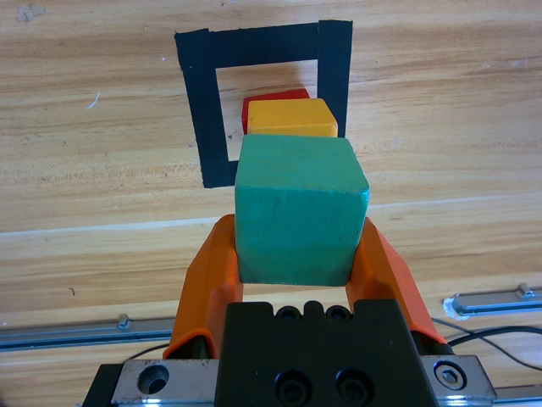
> If someone wrongly assumed the teal-green cube seen at 301,186 and the yellow matte cube seen at 289,116 were equally far from the camera, would they overestimate or underestimate how big the teal-green cube seen at 301,186 is compared with the yellow matte cube seen at 289,116?
Overestimate.
> Moving straight at a fixed speed, which of the teal-green cube seen at 301,186 or the yellow matte cube seen at 289,116 would take the camera fewer seconds to touch?
The teal-green cube.
